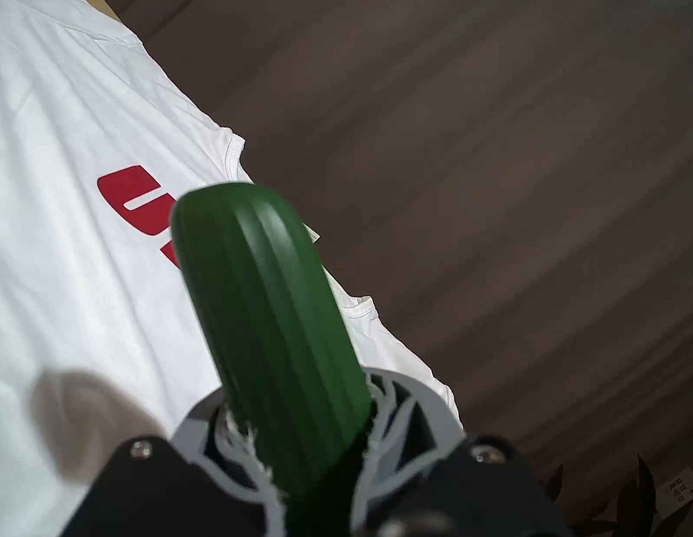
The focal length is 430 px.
Input: Who's farther from the camera here, the spot at (466, 260) or the spot at (132, 203)?
Output: the spot at (466, 260)
Input: Who's farther from the camera here, the spot at (445, 382) or the spot at (66, 473)?
Output: the spot at (445, 382)
Input: Who's farther from the camera here, the spot at (683, 429) or the spot at (375, 459)?
Output: the spot at (683, 429)
Input: The spot at (466, 260) to the spot at (66, 473), how far?
Output: around 103.7 centimetres
